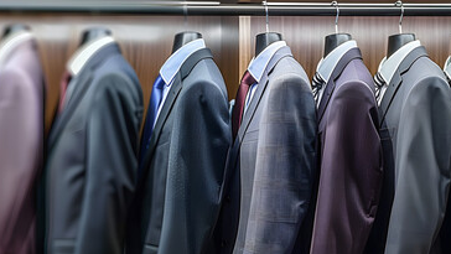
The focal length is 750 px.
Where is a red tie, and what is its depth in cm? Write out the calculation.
Pixel: (240, 100)
Opposite edges: (232, 135), (248, 71)
Size in pixels = √((248 − 232)² + (135 − 71)²) = 66 px
True size ≈ 18.6 cm
Distance = focal length × true size ÷ size in pixels = 750 × 18.6 ÷ 66 = 211.4 cm
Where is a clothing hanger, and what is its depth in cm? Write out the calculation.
Pixel: (185, 35)
Opposite edges: (175, 51), (186, 4)
Size in pixels = √((186 − 175)² + (51 − 4)²) = 48 px
True size ≈ 13.1 cm
Distance = focal length × true size ÷ size in pixels = 750 × 13.1 ÷ 48 = 204.7 cm
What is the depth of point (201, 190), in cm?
180.0
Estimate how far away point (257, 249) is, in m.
1.771
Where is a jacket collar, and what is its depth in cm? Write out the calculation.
Pixel: (399, 78)
Opposite edges: (380, 124), (419, 46)
Size in pixels = √((419 − 380)² + (124 − 46)²) = 87 px
True size ≈ 22.4 cm
Distance = focal length × true size ÷ size in pixels = 750 × 22.4 ÷ 87 = 193.1 cm
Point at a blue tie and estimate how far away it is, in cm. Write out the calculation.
Pixel: (151, 114)
Opposite edges: (140, 159), (160, 76)
Size in pixels = √((160 − 140)² + (159 − 76)²) = 85 px
True size ≈ 22.5 cm
Distance = focal length × true size ÷ size in pixels = 750 × 22.5 ÷ 85 = 198.5 cm
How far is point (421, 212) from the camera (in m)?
1.753
